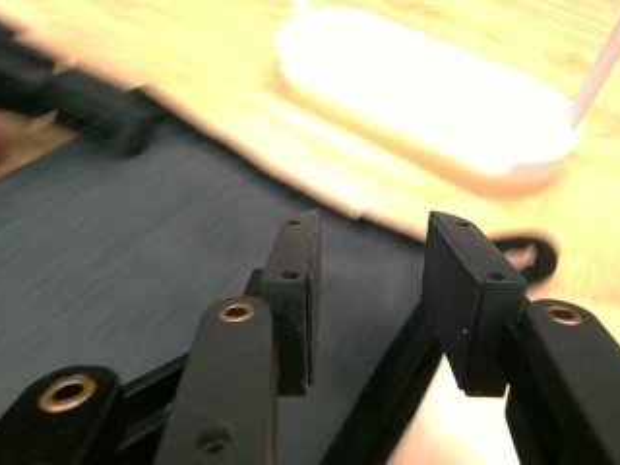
Prompt: Which is more close to camera, the spot at (599, 59) or the spot at (382, 407)?
Response: spot at (382, 407)

Prompt: closer to camera: the spot at (390, 400) or the towel at (123, 252)?
Response: spot at (390, 400)

Prompt: What's the difference between how far the spot at (458, 427) is and how far the spot at (219, 324) is from the camera in cm? Roughly is fine.
Response: 7

Prompt: Guess how far the spot at (200, 128) is from the lens. Use cm. Roughly is fine.
Response: 22

Prompt: Any idea how far the towel at (123, 252) is from the spot at (390, 400) in cm? Roughly is fine.
Response: 12

Prompt: What's the distance between the spot at (599, 59) and the spot at (219, 324) in cm? Roughly is fine.
Response: 18

Prompt: How distant is the spot at (382, 407) from the spot at (458, 427) in cm? Roughly is fine.
Response: 3

